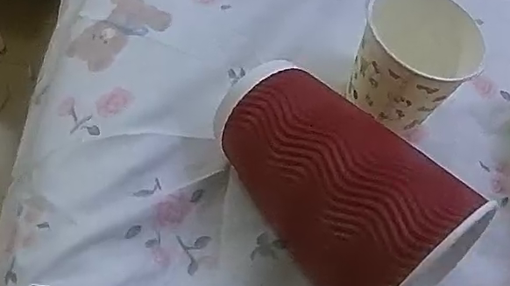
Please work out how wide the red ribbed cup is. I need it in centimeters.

approx. 6.9cm

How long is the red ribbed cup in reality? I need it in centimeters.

approx. 14.3cm

